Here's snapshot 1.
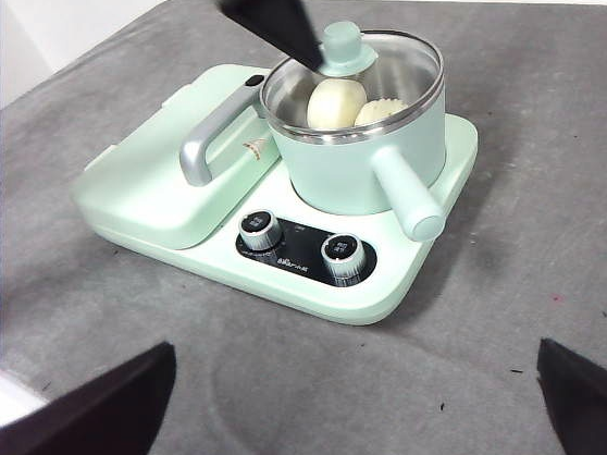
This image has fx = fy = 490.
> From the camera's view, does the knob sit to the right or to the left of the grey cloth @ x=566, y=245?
Left.
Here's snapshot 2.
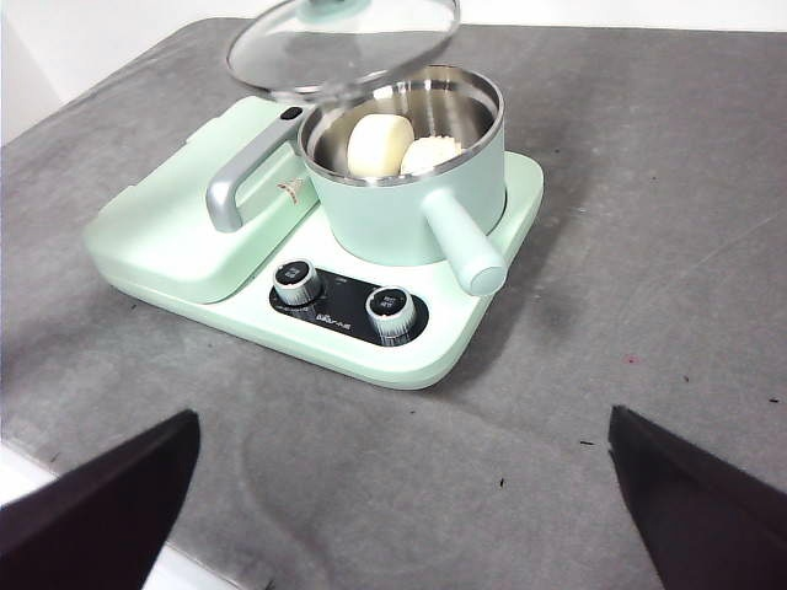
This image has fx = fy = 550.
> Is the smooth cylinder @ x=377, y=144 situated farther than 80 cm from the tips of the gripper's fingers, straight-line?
Nope.
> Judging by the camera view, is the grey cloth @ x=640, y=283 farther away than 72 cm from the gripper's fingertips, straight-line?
Nope.
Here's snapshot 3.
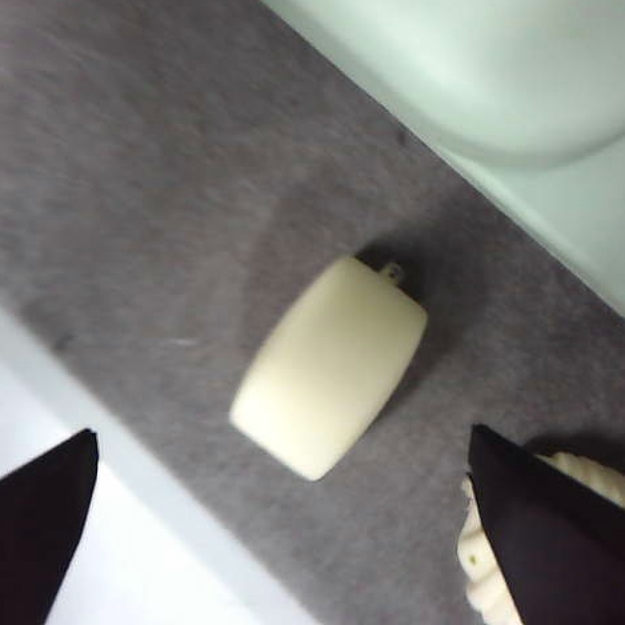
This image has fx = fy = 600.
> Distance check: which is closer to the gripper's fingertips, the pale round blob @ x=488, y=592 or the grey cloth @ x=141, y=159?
The pale round blob.
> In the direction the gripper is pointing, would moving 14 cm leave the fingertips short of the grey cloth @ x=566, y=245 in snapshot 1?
Yep.
